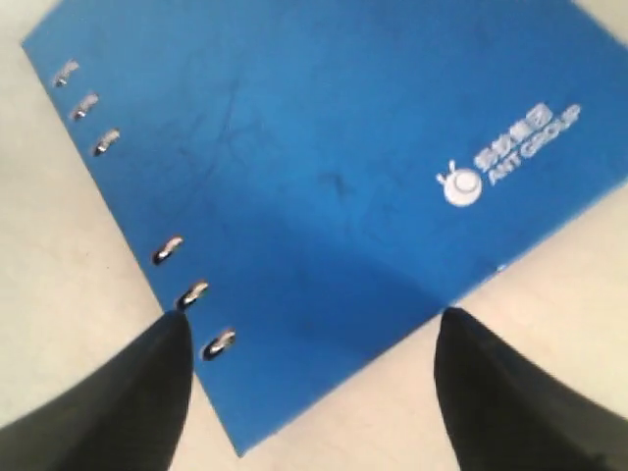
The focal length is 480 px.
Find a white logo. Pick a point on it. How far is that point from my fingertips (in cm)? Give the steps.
Where the fingertips would meet: at (310, 342), depth ≈ 12.0 cm
White logo: at (460, 185), depth ≈ 13.1 cm
Ahead = object depth − fingertip depth = 13.1 − 12.0 = 1.1 cm
Right of the fingertips ≈ 4.0 cm
Down from the fingertips ≈ -3.9 cm
Total distance = √(ahead² + right² + down²) = √(1.1² + 4.0² + (-3.9)²) = 5.7 cm
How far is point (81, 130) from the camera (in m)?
0.196
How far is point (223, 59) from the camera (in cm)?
17.0
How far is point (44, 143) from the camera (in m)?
0.241
